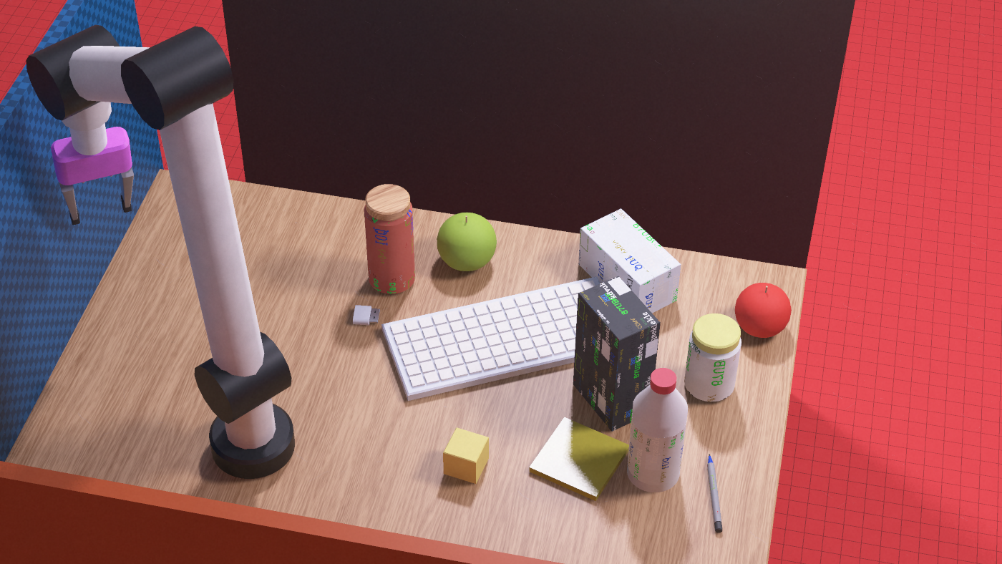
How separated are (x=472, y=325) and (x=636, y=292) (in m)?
0.220

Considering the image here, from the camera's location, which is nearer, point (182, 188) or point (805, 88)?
point (182, 188)

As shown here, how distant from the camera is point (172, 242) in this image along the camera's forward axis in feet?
7.973

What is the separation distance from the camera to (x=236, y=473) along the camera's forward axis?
6.994 ft

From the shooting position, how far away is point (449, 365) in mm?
2255

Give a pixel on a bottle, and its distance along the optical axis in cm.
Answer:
(657, 434), 205.2 cm

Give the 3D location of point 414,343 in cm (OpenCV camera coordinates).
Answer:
(-11.2, 8.0, 227.6)

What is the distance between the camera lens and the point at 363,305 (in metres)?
2.333

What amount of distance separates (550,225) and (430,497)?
2.985ft

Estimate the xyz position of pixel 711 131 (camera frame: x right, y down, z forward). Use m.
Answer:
(0.328, -0.234, 2.725)

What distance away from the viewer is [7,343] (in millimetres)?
2110

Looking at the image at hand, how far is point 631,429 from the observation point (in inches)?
82.19

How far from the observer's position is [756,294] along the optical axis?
2275mm

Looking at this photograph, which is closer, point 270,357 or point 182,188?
point 182,188

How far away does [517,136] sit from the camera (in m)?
2.818

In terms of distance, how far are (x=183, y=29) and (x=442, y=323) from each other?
176.9 centimetres

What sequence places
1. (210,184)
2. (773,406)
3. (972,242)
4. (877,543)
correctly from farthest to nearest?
(972,242), (877,543), (773,406), (210,184)

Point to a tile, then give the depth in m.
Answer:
[580,459], 2.154 m

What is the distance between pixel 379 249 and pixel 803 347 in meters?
1.157
